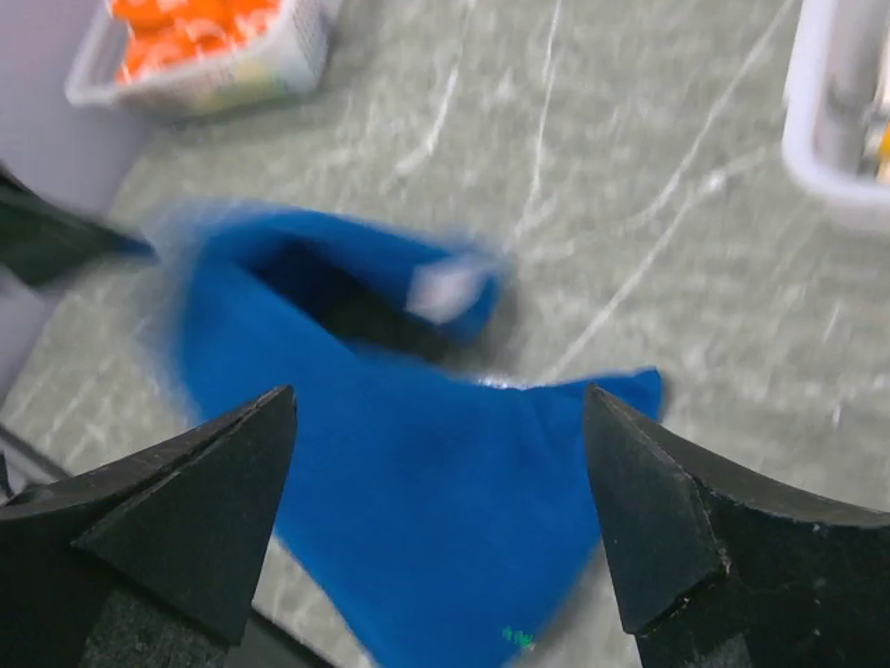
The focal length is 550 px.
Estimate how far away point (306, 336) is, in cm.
34.5
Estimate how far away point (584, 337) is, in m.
0.408
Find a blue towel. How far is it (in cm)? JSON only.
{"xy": [437, 511], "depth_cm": 35.4}
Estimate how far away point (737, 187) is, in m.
0.400
